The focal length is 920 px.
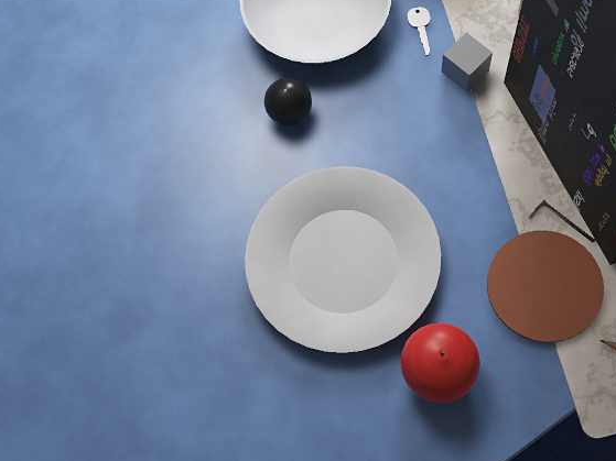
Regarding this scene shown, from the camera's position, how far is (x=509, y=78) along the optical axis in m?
0.81

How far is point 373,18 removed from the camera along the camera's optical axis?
85.0 centimetres

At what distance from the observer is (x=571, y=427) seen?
1632mm

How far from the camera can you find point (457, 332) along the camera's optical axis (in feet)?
2.32

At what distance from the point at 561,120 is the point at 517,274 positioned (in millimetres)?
133

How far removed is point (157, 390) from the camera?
0.76 meters

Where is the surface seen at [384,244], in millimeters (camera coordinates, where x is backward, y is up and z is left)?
(-783, -12, -65)

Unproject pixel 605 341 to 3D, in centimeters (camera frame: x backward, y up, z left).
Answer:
(-73.5, -9.1, -24.2)

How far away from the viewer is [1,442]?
758mm

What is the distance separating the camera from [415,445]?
0.73 meters

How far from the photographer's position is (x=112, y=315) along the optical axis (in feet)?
2.58

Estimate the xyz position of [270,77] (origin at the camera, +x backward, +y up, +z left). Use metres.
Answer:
(-0.854, 0.143, 0.035)

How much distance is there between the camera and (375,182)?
793mm
